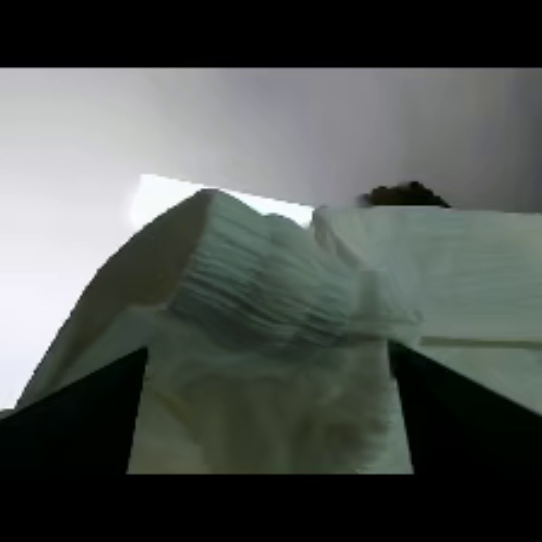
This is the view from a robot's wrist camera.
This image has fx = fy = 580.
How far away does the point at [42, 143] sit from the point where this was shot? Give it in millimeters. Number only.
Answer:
340
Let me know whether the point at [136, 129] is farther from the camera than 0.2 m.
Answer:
Yes.
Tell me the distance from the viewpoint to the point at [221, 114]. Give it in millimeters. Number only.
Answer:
391
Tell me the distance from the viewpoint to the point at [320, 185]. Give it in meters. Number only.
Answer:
0.417
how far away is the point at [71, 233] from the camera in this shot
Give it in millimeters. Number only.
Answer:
341
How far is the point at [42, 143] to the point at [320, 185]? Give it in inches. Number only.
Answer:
7.4
